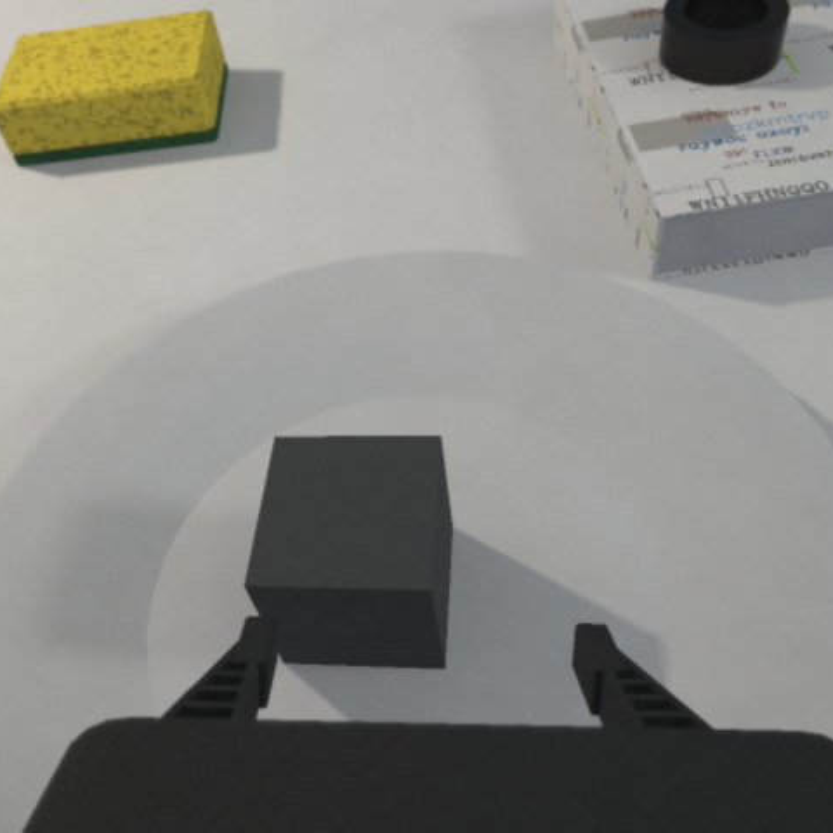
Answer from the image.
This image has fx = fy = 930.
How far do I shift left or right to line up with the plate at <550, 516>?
Right: 44 mm
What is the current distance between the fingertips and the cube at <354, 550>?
About 62 mm
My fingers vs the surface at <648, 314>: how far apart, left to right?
Right: 81 mm
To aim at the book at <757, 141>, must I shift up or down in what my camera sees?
Up
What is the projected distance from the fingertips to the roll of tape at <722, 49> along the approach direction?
About 224 mm
